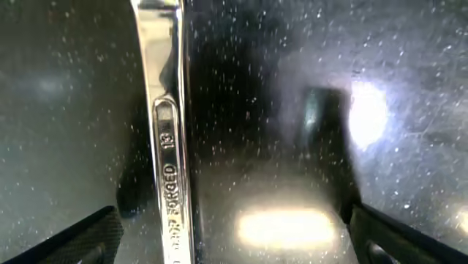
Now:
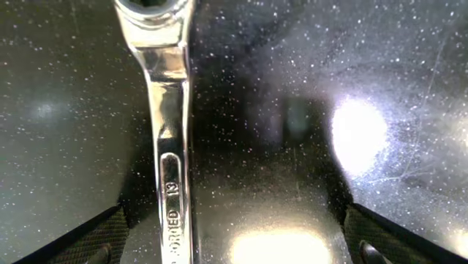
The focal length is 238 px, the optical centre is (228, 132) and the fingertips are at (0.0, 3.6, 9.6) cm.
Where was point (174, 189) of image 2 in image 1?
[169, 141]
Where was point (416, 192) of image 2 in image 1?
[439, 150]
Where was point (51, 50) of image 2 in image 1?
out of view
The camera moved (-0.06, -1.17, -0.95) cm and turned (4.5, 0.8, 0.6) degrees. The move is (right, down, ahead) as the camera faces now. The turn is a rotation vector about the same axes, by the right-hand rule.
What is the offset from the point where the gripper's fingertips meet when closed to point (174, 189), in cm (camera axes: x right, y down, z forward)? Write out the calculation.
Same point in image 1: (169, 141)
Lens distortion: small
With the camera's turn undone = (169, 141) rotated by (-4.5, -0.8, -0.6) degrees = (165, 161)
Shift in y = 161 - 189 = -28 px
Pixels from centre = 161 - 132 = 29 px
Depth = (focal length · move down - pixels from centre · move ahead) / shift = (238 · (-1.17) - 29 · (-0.95)) / (-28) = (-278.46 - (-27.55)) / (-28) = -250.91 / (-28) = 9.0 cm
Right of the camera = (x - centre x) · depth / focal length = (174 - 228) · 9.0 / 238 = -2.0 cm
Down from the camera = (y - centre y) · depth / focal length = (189 - 132) · 9.0 / 238 = 2.2 cm
Offset = (right, down, depth) - fingertips = (-2.0, 2.2, 9.0) - (0.0, 3.6, 9.6) = (-2.0, -1.4, -0.6) cm
Between the fingers? maybe
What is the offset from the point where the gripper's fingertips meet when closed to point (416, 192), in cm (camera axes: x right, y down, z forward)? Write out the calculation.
Same point in image 1: (439, 150)
Lens distortion: small
With the camera's turn undone = (439, 150) rotated by (-4.5, -0.8, -0.6) degrees = (435, 166)
Shift in y = 166 - 192 = -26 px
Pixels from centre = 166 - 132 = 34 px
Depth = (focal length · move down - pixels from centre · move ahead) / shift = (238 · (-1.17) - 34 · (-0.95)) / (-26) = (-278.46 - (-32.3)) / (-26) = -246.16 / (-26) = 9.5 cm
Right of the camera = (x - centre x) · depth / focal length = (416 - 228) · 9.5 / 238 = 7.5 cm
Down from the camera = (y - centre y) · depth / focal length = (192 - 132) · 9.5 / 238 = 2.4 cm
Offset = (right, down, depth) - fingertips = (7.5, 2.4, 9.5) - (0.0, 3.6, 9.6) = (7.5, -1.2, -0.1) cm
Between the fingers? no
